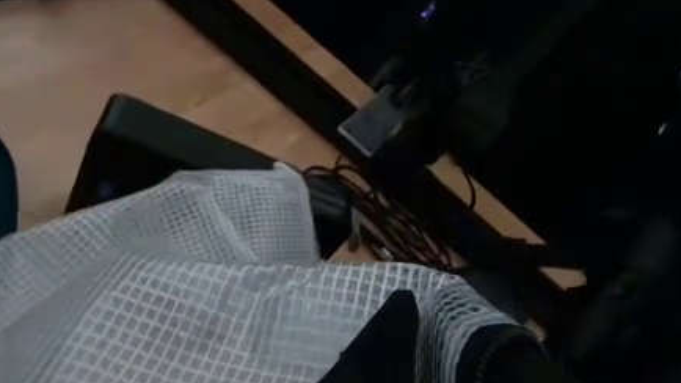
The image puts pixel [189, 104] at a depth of 51cm.
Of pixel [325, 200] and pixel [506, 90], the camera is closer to pixel [325, 200].
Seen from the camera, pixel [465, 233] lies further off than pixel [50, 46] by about 12cm.
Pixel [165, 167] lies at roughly 31cm from the camera.
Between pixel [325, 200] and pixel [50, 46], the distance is 29cm.
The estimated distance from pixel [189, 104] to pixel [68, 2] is 15cm.
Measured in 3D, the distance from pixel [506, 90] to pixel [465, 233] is 17cm.
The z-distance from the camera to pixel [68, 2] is 51cm.
